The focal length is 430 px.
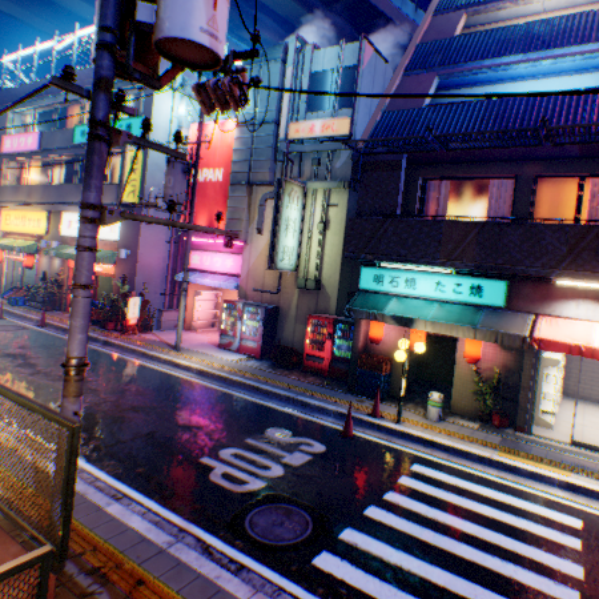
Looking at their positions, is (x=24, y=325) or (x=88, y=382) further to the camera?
(x=24, y=325)

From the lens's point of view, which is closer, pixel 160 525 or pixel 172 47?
pixel 172 47

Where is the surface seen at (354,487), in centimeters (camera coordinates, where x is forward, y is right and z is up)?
(809, 107, -349)

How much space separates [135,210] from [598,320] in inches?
736

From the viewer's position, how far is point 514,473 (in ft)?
29.9

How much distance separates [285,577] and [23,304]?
24.1 m

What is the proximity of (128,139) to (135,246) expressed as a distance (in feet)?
52.4

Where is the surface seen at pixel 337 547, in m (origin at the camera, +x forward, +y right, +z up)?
(6.35, 0.58, -3.58)

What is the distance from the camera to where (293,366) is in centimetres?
1611

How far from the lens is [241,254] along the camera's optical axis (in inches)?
765

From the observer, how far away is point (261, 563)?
5.94 m

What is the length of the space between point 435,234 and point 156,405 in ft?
28.1

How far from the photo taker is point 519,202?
10840 mm

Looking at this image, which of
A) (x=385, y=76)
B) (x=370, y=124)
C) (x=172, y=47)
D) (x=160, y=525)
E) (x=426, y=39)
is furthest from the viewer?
(x=385, y=76)

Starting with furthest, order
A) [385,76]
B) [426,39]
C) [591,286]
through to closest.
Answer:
1. [385,76]
2. [426,39]
3. [591,286]

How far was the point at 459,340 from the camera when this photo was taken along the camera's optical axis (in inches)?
483

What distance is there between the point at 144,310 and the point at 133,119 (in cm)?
897

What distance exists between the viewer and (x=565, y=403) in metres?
14.4

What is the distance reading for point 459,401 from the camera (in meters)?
12.3

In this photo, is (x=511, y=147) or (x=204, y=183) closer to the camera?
(x=511, y=147)

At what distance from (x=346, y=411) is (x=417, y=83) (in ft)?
34.1

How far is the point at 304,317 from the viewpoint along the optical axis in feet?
55.6

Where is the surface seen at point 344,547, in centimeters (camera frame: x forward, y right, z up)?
(636, 68, -359)
